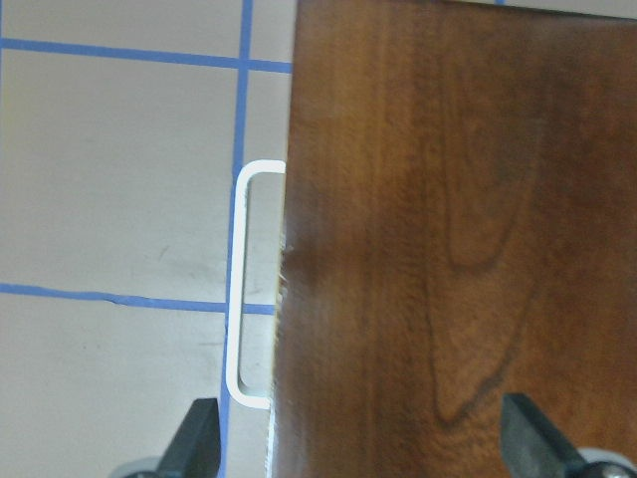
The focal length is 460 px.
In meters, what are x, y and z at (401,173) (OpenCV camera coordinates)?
(0.043, -0.036, 0.249)

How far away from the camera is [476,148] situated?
248 mm

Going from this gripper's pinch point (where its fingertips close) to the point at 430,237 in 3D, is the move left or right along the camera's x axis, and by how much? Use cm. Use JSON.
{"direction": "right", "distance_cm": 4.7}

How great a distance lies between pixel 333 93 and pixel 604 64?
0.475ft

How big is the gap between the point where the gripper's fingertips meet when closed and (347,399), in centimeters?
10.6

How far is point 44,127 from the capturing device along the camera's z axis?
45.3cm

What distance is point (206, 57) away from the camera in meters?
0.447

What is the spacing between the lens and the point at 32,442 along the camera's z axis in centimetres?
48.7

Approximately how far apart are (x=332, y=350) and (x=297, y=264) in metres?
0.052

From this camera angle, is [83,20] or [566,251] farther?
[83,20]

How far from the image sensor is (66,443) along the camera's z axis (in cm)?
48.8

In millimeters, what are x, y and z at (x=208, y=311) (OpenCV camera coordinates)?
(-115, 72, 474)

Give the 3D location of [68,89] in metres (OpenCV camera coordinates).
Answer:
(-0.247, -0.148, 0.449)

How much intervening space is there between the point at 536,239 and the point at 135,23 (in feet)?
1.344

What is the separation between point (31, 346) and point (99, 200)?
169 mm

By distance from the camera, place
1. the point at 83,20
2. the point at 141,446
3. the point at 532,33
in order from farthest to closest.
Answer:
the point at 141,446
the point at 83,20
the point at 532,33

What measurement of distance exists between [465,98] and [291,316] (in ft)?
0.493

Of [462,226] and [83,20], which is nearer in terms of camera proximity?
[462,226]

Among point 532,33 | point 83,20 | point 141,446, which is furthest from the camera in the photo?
point 141,446

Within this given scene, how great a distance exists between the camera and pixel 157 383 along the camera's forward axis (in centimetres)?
48.1

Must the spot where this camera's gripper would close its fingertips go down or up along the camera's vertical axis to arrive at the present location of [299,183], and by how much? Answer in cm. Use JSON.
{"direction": "up", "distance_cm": 8.8}

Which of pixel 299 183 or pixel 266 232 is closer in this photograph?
pixel 299 183

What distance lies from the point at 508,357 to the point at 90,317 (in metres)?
0.404

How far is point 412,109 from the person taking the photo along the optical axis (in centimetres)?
24.6

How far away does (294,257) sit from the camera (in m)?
0.252

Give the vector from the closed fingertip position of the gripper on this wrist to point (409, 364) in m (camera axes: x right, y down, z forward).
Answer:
(0.037, 0.012, 0.100)

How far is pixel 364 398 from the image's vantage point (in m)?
0.261
